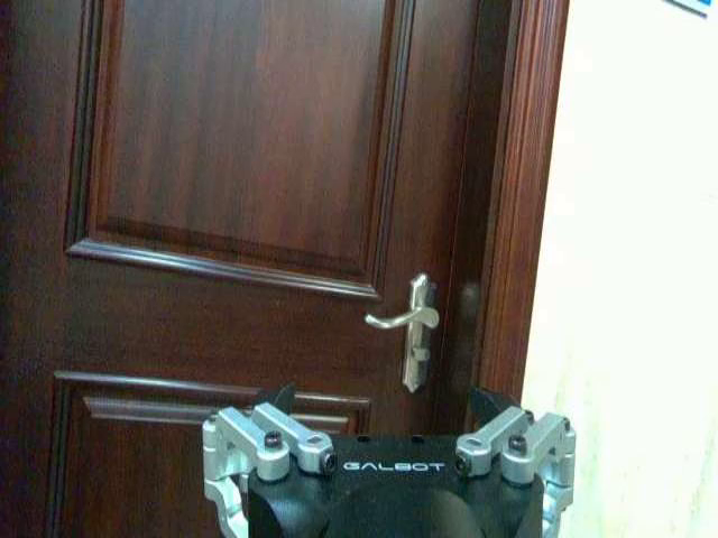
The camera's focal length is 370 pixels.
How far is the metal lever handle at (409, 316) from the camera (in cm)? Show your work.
Physical size ≈ 11.5 cm
Edge pixels: (365, 318), (439, 316)
Size in pixels = √((439 − 365)² + (318 − 316)²) = 74 px
Distance = focal length × physical size ÷ size in pixels = 370 × 11.5 ÷ 74 = 57.5 cm
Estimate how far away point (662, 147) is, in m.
0.583
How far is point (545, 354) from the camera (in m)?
0.549
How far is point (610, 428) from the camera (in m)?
0.585
